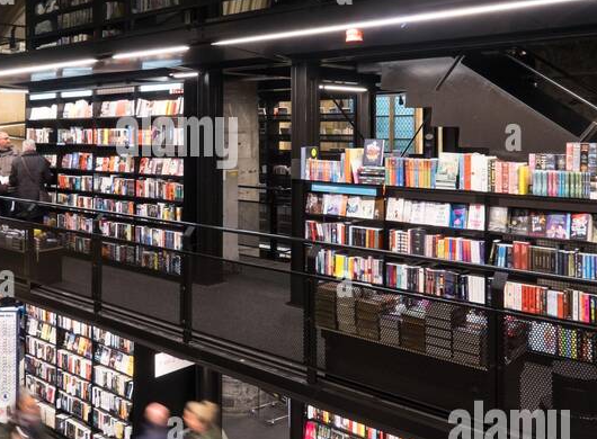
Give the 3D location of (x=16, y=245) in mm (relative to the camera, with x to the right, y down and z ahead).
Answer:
(-3158, 299, 6370)

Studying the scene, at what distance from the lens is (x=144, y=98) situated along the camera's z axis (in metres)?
7.98

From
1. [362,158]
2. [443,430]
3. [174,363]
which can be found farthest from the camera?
[174,363]

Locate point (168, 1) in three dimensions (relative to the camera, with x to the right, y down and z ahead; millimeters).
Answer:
(-1594, -2619, 7085)

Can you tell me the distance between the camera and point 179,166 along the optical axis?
7.46 meters

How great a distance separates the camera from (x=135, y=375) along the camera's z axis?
7210mm

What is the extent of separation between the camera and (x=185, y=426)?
5.81m

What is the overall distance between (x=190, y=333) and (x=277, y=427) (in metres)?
4.44

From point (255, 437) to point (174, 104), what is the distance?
464 cm

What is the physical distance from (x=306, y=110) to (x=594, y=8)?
102 inches

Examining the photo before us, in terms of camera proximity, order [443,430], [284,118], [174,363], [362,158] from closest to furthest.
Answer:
1. [443,430]
2. [362,158]
3. [174,363]
4. [284,118]

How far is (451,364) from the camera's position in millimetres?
3975

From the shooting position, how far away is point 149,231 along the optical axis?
25.7 feet

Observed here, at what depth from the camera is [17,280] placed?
6434 millimetres

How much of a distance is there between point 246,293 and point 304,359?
6.69 ft

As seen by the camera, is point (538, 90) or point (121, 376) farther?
point (121, 376)

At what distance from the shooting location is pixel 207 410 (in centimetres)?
504

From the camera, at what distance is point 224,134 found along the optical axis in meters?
7.26

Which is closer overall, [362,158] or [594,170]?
[594,170]

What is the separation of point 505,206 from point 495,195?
139mm

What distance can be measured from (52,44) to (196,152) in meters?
3.18

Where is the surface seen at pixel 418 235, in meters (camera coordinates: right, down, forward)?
(0.92, 0.12, 5.40)
